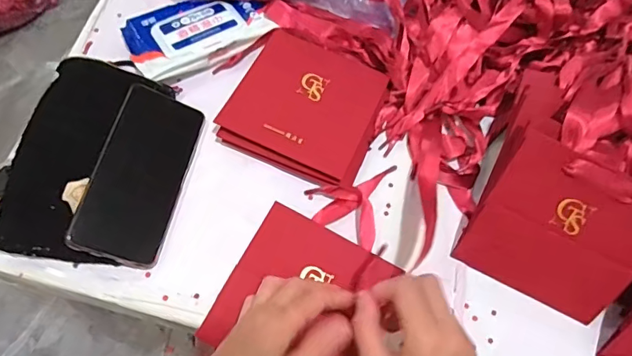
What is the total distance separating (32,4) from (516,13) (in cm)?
147.1

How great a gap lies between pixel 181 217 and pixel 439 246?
25.0 cm

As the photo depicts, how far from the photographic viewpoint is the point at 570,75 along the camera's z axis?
1.487 feet

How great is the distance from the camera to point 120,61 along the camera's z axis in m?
0.506

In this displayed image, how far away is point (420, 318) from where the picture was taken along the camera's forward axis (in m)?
0.320

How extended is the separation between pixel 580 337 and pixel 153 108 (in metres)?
0.467

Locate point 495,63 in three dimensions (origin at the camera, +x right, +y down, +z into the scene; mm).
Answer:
(201, -128, 518)

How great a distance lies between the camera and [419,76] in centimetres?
48.1

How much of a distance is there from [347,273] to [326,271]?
0.062ft

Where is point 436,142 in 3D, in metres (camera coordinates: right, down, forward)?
(0.122, -0.036, 0.471)

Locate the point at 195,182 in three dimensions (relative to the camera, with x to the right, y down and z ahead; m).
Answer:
(-0.119, 0.005, 0.459)

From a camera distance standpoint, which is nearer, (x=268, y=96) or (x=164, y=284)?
(x=164, y=284)

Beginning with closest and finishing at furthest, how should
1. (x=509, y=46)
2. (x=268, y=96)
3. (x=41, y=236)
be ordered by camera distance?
(x=41, y=236)
(x=268, y=96)
(x=509, y=46)

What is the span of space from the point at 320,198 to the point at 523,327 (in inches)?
8.89

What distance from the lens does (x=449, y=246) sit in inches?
17.69

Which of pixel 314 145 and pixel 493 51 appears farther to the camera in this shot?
pixel 493 51

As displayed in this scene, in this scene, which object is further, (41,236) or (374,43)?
(374,43)

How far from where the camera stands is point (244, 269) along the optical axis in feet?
1.374

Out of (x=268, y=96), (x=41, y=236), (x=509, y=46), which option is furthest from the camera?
(x=509, y=46)

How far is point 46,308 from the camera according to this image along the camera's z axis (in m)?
1.152

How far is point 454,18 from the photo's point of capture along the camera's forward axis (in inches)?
20.54

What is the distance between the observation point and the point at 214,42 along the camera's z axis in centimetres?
50.0

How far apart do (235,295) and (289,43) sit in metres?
0.271
